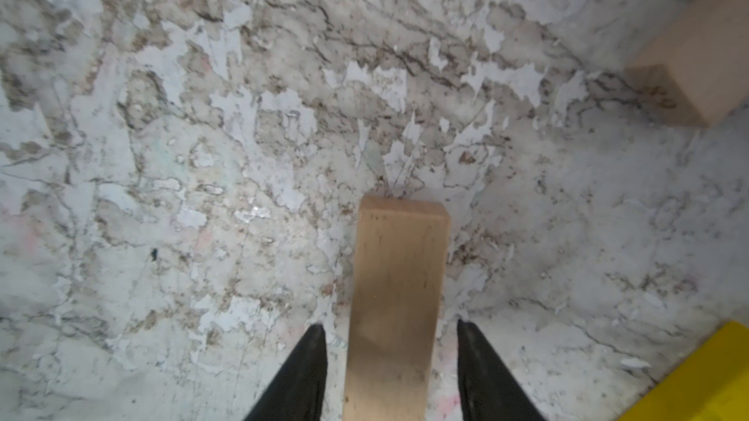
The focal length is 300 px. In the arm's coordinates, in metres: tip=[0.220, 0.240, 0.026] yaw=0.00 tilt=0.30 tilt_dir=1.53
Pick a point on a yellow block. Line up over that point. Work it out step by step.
Yellow block: pixel (734, 394)
Spot straight below the gripper: (385, 306)
Error right in the picture: about 0.123 m
Error up in the picture: about -0.023 m
Picture right, in the arm's axes = (cos(yaw), sin(yaw)) = (cos(0.00), sin(0.00)) = (1.000, 0.000)
Picture up, in the arm's axes = (-sin(yaw), cos(yaw)) = (0.000, 1.000)
Move = error right * picture right + error up * picture up = 0.123 * (1.000, 0.000) + (-0.023) * (0.000, 1.000) = (0.123, -0.023) m
New position = tip + move = (0.220, 0.240) + (0.123, -0.023) = (0.343, 0.217) m
Distance to move = sqrt(0.123^2 + (-0.023)^2) = 0.125 m
Lined up to begin with (within 0.02 m)? 0.125 >= 0.02, so no
